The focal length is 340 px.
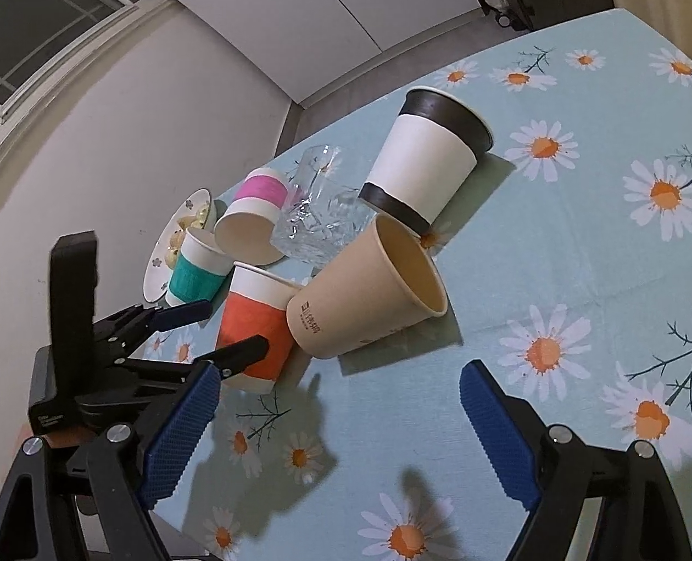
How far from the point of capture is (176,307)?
0.858 feet

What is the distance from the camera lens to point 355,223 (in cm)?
24.4

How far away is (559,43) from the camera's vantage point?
22.5cm

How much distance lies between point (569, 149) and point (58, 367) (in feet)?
1.16

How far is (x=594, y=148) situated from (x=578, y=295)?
11.3cm

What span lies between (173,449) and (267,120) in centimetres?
150.5

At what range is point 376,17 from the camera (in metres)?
1.08

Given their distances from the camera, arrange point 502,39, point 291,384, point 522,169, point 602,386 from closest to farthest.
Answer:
point 602,386 < point 522,169 < point 291,384 < point 502,39

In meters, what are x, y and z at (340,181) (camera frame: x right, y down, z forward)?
(-0.004, -0.073, 0.242)

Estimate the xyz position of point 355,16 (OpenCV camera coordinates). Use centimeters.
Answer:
(4.7, -109.6, 108.6)

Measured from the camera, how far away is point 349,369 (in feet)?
0.77

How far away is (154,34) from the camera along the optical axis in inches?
34.26

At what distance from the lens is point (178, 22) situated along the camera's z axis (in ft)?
3.19

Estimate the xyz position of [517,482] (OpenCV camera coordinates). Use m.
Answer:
(0.044, 0.051, 0.066)

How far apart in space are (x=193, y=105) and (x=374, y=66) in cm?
82.8

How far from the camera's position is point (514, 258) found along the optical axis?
0.19 metres

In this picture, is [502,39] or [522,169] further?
[502,39]

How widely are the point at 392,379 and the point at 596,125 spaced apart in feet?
0.79

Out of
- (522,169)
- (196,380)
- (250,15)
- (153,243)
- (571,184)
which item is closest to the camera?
(196,380)

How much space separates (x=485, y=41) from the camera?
0.94m

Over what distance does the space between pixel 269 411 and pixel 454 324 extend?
16.7 cm

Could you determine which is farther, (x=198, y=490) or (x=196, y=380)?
(x=198, y=490)
